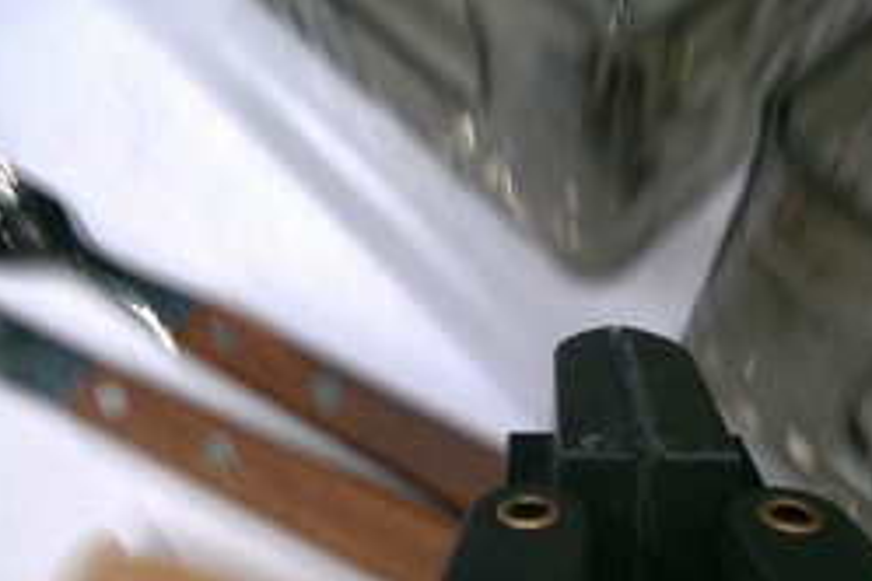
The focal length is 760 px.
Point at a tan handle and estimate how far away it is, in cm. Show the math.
Pixel: (397, 537)
Edge pixels: (247, 505), (275, 449)
Apparent size = √((275 − 247)² + (505 − 449)²) = 63 px
Real size ≈ 1.2 cm
Distance = focal length × real size ÷ apparent size = 760 × 1.2 ÷ 63 = 14.5 cm
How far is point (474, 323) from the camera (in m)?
0.171
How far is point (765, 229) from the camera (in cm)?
11.1
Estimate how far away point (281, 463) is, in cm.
14.6
